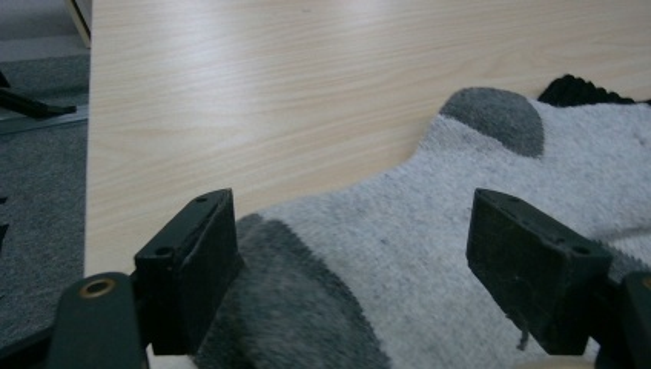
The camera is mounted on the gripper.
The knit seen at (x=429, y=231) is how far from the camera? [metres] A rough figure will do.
About 0.15 m.
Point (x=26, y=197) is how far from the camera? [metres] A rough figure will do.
About 0.99 m.
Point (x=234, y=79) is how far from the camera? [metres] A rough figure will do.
About 0.24 m.
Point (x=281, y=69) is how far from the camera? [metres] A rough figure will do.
About 0.25 m.
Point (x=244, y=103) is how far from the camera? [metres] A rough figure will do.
About 0.22 m.
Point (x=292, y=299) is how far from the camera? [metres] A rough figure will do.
About 0.13 m.
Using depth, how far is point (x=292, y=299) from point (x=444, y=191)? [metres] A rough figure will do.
That's roughly 0.09 m.
